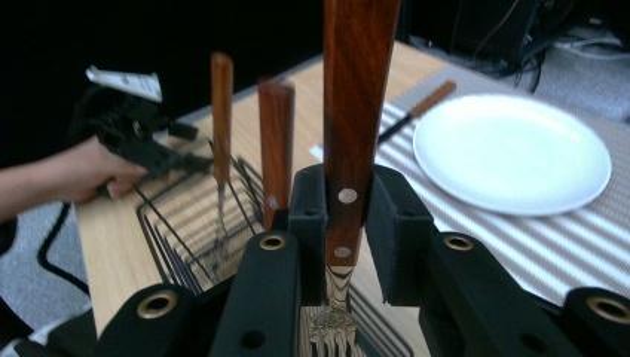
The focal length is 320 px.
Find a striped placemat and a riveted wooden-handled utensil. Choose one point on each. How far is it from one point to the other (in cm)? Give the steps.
Striped placemat: pixel (563, 252), depth ≈ 29.5 cm
Riveted wooden-handled utensil: pixel (277, 92), depth ≈ 13.9 cm
Offset across the image ≈ 26.7 cm
Depth offset = 29.5 - 13.9 = 15.6 cm
Distance = sqrt(offset across the image^2 + depth offset^2) = sqrt(26.7^2 + 15.6^2) = 30.9 cm
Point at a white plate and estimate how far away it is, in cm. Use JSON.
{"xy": [508, 152], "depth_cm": 38.4}
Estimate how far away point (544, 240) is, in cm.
30.5
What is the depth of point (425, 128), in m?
0.42
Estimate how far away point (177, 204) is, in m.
0.41
